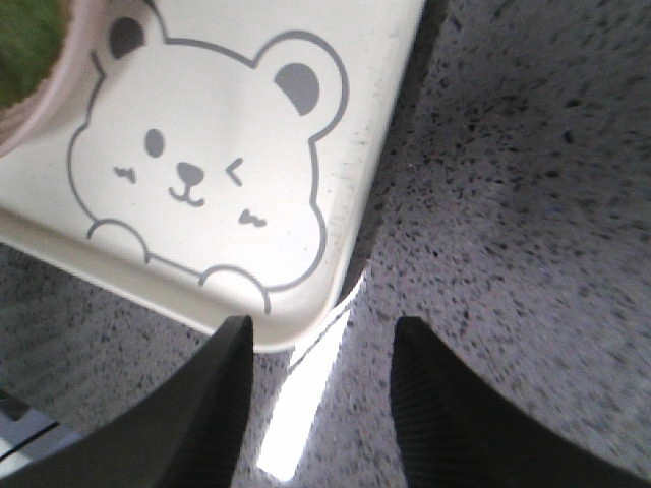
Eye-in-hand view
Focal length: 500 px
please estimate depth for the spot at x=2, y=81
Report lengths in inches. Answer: 7.5 in.
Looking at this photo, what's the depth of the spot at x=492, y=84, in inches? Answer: 5.7 in.
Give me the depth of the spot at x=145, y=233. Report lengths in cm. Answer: 19.9 cm.
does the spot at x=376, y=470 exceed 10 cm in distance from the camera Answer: Yep.
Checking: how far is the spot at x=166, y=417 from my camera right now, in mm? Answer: 74 mm.
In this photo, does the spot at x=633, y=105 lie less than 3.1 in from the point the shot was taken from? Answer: Nope.
